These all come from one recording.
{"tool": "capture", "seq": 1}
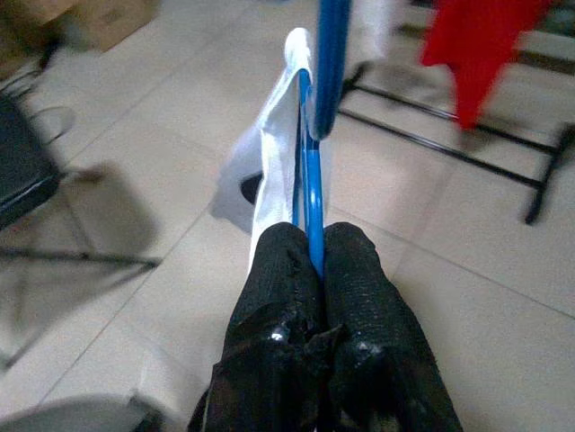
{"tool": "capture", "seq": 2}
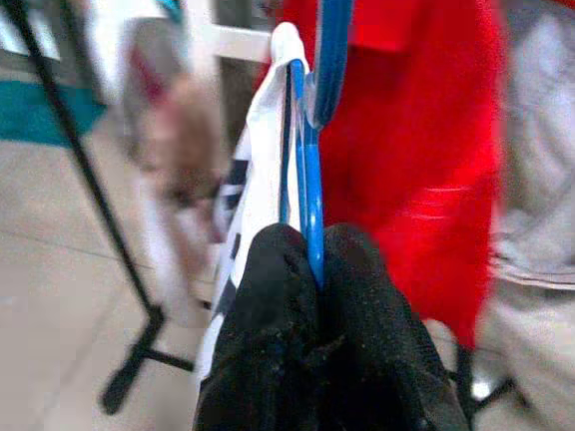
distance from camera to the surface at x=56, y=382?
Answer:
74.1 cm
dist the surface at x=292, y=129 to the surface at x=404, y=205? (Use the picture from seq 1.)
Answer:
84.9 cm
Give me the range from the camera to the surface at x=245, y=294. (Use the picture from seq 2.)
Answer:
6.9 cm
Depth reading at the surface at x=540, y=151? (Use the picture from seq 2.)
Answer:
33.9 cm
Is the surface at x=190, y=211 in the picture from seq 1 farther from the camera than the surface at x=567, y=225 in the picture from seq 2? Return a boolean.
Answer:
true
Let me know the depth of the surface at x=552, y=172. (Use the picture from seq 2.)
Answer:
33.1 cm
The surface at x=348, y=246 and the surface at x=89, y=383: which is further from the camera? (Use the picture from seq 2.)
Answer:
the surface at x=89, y=383
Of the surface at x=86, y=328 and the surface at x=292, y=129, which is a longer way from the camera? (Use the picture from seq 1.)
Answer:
the surface at x=86, y=328
